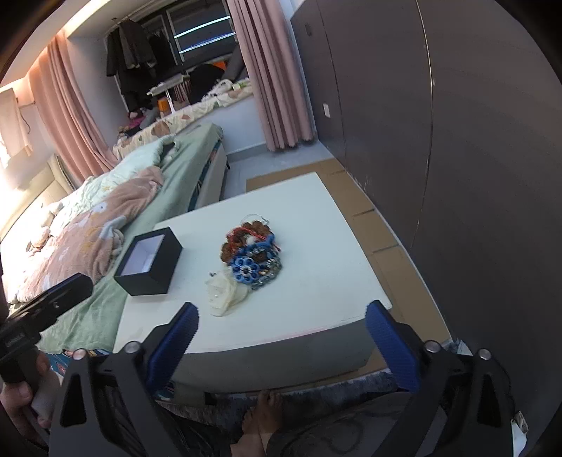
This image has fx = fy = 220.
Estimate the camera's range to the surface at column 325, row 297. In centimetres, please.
26.6
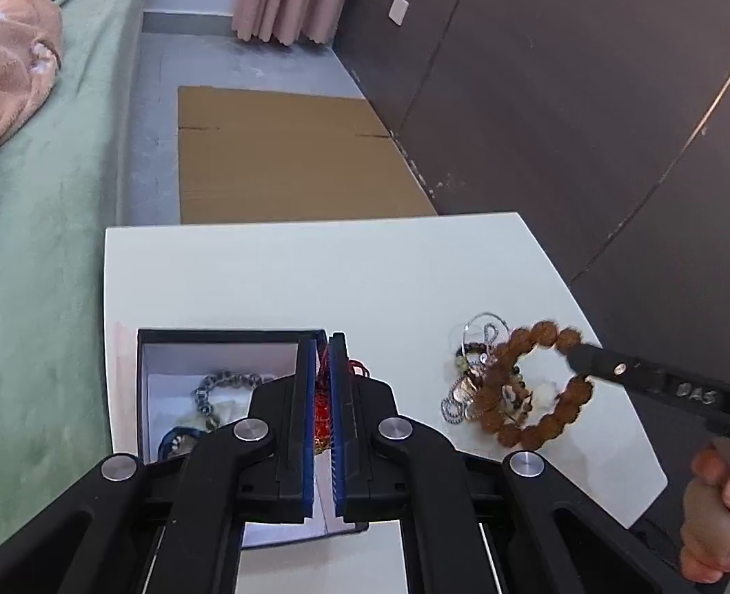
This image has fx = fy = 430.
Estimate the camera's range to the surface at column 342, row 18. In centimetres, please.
152.9
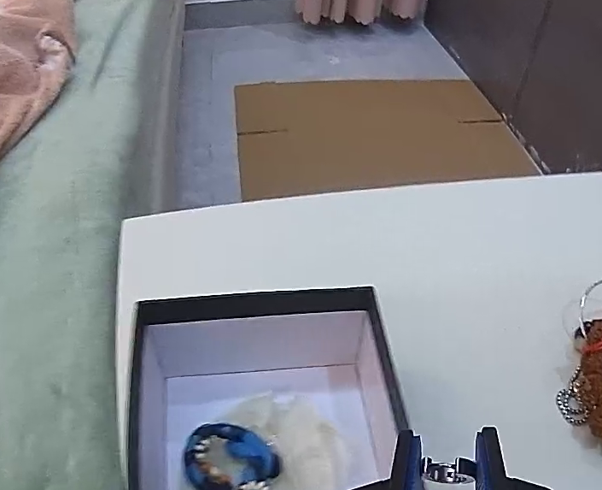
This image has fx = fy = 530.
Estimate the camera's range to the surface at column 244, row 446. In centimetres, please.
21.4
